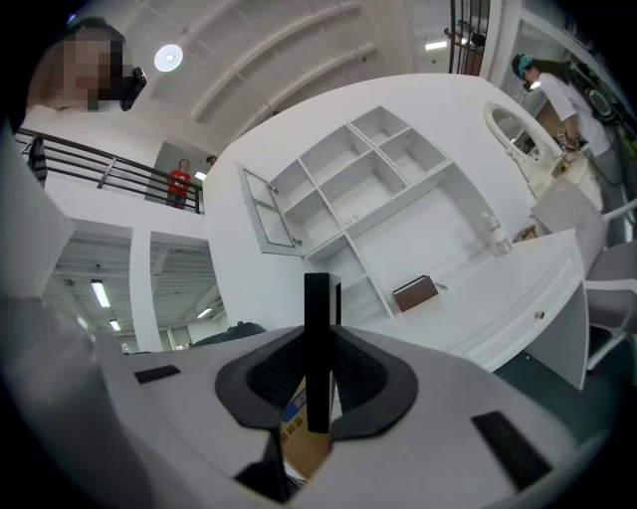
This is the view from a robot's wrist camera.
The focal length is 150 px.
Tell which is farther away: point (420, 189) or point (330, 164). Point (330, 164).
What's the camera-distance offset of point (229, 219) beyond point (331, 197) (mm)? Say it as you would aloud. Six hundred twenty-nine millimetres.
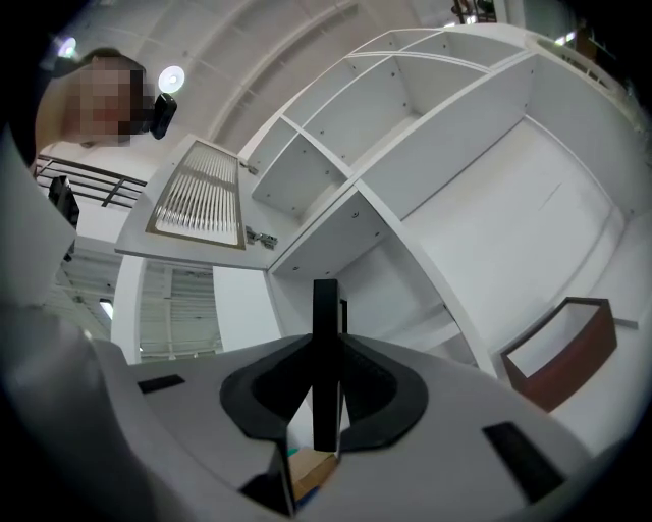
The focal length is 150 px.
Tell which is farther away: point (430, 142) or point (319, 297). Point (430, 142).
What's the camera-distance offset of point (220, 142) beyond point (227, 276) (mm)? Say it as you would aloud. Eight hundred seventy millimetres.
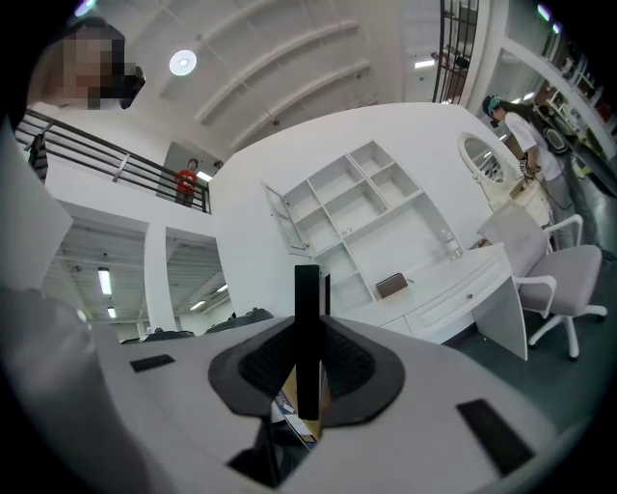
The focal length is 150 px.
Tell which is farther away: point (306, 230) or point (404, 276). Point (306, 230).
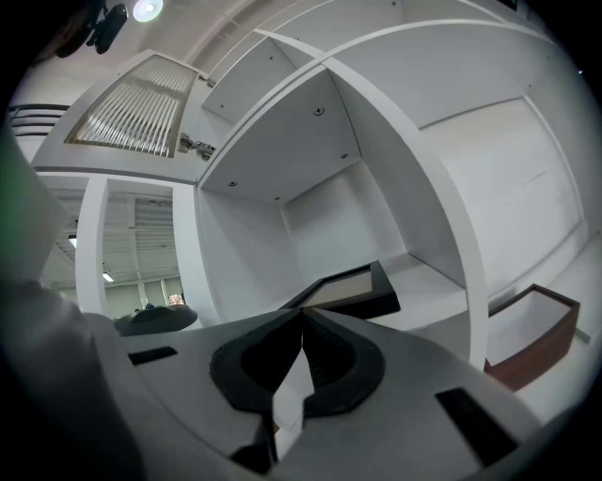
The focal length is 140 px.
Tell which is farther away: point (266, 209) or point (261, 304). Point (266, 209).
